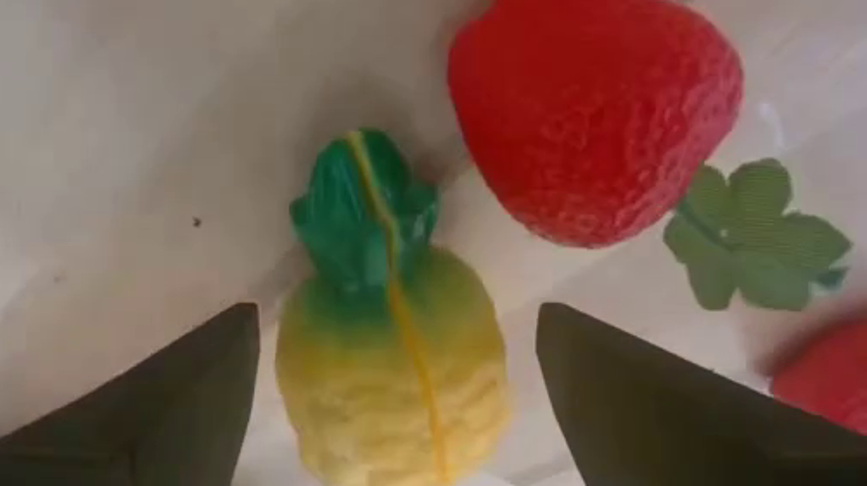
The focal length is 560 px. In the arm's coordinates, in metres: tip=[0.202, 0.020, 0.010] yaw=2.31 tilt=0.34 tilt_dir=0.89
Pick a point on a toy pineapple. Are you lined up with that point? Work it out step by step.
Toy pineapple: pixel (390, 345)
Going straight down, the gripper lands at: (408, 320)
Error right in the image ≈ -0.004 m
Error up in the image ≈ 0.002 m
Image right, in the arm's axes = (cos(yaw), sin(yaw)) = (cos(2.31), sin(2.31)) = (-0.674, 0.739)
Image up, in the arm's axes = (-sin(yaw), cos(yaw)) = (-0.739, -0.674)
Move = error right × image right + error up × image up = -0.004 × (-0.674, 0.739) + 0.002 × (-0.739, -0.674) = (0.001, -0.004) m
Target = tip + move = (0.202, 0.020) + (0.001, -0.004) = (0.203, 0.016) m
Distance to move = √(0.001² + (-0.004)²) = 0.004 m
Lined up (within 0.02 m)? 0.004 < 0.02, so yes
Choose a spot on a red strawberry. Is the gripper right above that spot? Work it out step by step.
Red strawberry: pixel (594, 76)
Going straight down, the gripper lands at: (408, 320)
Error right in the image ≈ 0.022 m
Error up in the image ≈ 0.051 m
Image right, in the arm's axes = (cos(yaw), sin(yaw)) = (cos(2.31), sin(2.31)) = (-0.674, 0.739)
Image up, in the arm's axes = (-sin(yaw), cos(yaw)) = (-0.739, -0.674)
Move = error right × image right + error up × image up = 0.022 × (-0.674, 0.739) + 0.051 × (-0.739, -0.674) = (-0.053, -0.018) m
Target = tip + move = (0.202, 0.020) + (-0.053, -0.018) = (0.149, 0.002) m
Distance to move = √((-0.053)² + (-0.018)²) = 0.056 m
Lined up (within 0.02 m)? 0.056 ≥ 0.02, so no
